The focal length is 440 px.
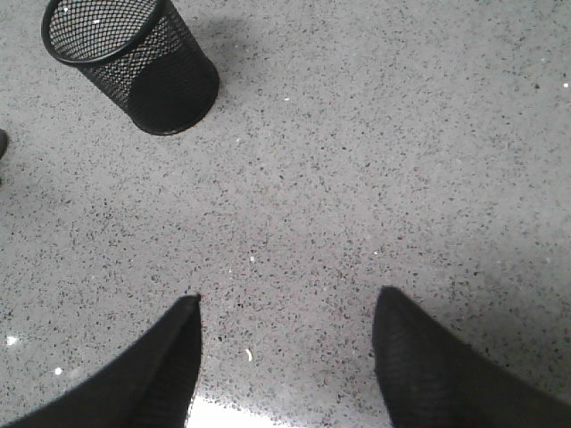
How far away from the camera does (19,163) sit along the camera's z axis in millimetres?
386

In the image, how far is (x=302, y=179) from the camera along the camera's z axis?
31.5 centimetres

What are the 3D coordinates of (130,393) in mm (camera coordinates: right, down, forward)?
(-25, 30, 71)

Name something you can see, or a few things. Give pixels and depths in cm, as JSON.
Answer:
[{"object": "bucket", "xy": [135, 62], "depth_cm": 28.5}]

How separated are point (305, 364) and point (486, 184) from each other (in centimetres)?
16.1

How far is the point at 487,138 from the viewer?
292 mm

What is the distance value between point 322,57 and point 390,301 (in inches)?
11.17

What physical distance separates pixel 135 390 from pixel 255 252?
231 millimetres

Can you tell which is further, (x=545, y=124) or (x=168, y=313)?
(x=545, y=124)

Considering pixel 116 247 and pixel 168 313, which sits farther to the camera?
pixel 116 247

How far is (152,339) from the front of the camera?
0.089 metres

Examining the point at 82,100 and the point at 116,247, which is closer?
the point at 116,247

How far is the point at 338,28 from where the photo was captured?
14.03 inches

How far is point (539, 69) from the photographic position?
0.301 metres

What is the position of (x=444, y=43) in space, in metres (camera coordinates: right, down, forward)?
(0.116, -0.120, 0.327)

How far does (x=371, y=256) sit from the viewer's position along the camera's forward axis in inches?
11.12

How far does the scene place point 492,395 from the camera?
6.7 cm

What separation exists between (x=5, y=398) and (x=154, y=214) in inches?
6.41
